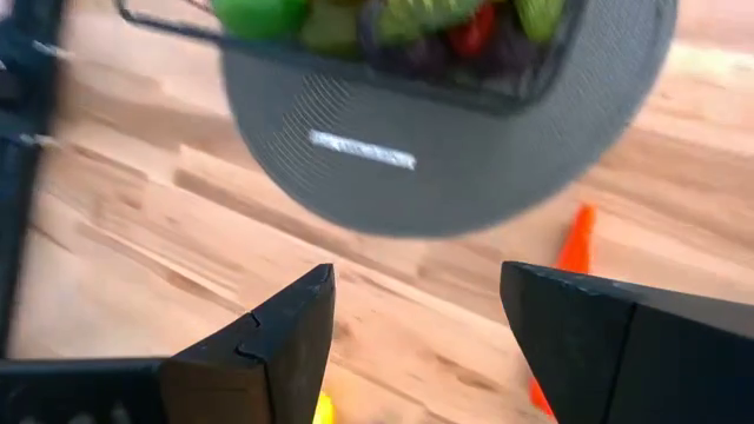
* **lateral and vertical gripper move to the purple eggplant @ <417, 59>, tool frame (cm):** right 1.0 / up 6.2
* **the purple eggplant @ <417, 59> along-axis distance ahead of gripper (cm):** 16.1
